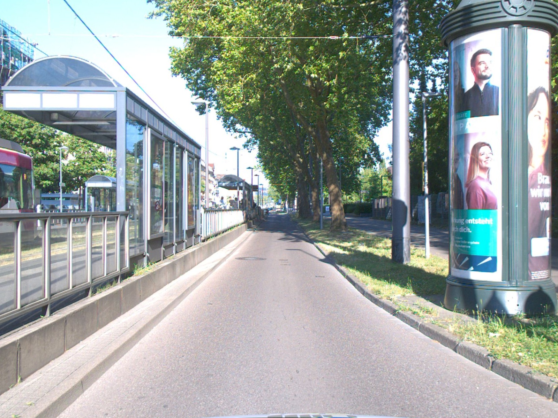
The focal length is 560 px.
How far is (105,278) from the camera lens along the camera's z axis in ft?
23.4

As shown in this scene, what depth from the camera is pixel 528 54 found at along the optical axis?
26.1ft

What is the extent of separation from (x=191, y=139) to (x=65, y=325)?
967 centimetres

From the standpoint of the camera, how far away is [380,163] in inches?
2360

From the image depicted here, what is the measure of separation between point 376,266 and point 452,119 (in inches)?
258

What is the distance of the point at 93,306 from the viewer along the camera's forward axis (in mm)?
6261

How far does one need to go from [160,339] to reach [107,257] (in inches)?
52.0

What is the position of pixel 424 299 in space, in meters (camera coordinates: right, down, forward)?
(2.46, 1.45, 9.50)

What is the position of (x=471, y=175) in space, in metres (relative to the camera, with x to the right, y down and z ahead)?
(2.85, -0.47, 8.31)

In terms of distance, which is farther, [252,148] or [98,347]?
[252,148]

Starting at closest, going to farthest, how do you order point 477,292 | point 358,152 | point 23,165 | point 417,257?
point 477,292 → point 417,257 → point 23,165 → point 358,152

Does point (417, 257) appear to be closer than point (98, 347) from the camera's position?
No

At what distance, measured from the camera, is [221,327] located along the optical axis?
7.41 meters

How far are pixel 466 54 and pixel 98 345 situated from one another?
251 inches

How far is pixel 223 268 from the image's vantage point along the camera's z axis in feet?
49.0

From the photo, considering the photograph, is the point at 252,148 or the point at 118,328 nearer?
the point at 118,328

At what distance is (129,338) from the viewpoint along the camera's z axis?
244 inches

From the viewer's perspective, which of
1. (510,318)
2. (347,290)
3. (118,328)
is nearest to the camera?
(118,328)

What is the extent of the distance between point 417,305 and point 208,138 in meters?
12.3

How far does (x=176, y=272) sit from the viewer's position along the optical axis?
37.4 feet

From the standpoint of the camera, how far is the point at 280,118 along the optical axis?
54866 mm

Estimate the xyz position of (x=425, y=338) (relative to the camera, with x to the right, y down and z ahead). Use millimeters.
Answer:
(1806, 1525, 6946)

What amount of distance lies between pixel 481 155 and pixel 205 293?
5338 millimetres
